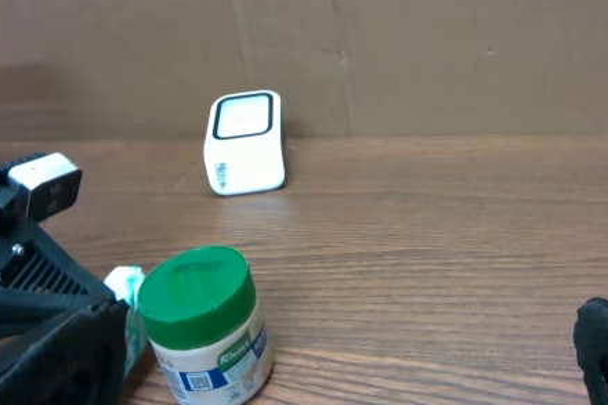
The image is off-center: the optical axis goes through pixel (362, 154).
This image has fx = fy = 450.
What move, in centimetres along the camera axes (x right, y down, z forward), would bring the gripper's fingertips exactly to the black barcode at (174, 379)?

(-10.8, 9.5, 16.3)

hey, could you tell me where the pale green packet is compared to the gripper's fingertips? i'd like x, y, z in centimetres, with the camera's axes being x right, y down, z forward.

(-15.8, 4.8, 20.2)

